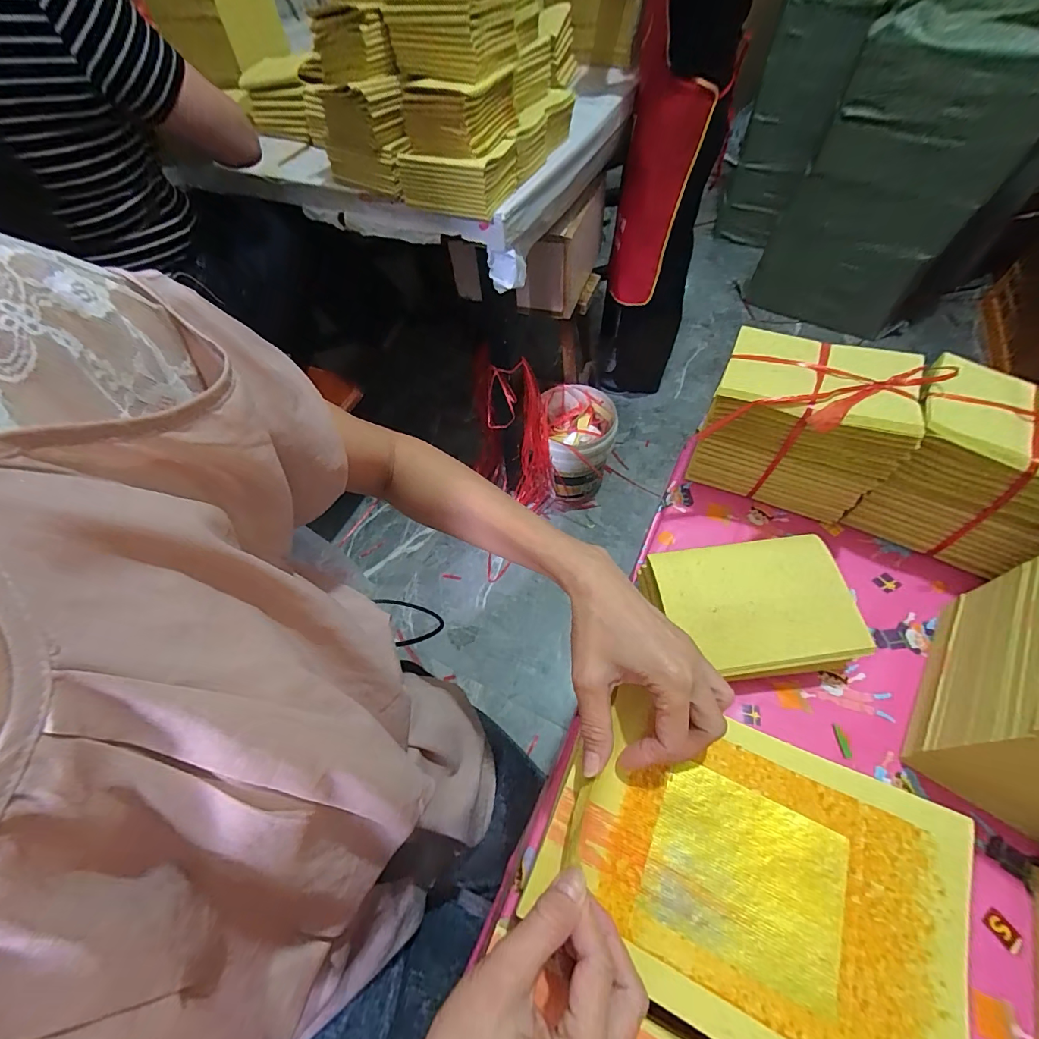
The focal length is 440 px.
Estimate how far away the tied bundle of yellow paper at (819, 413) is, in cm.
46.0
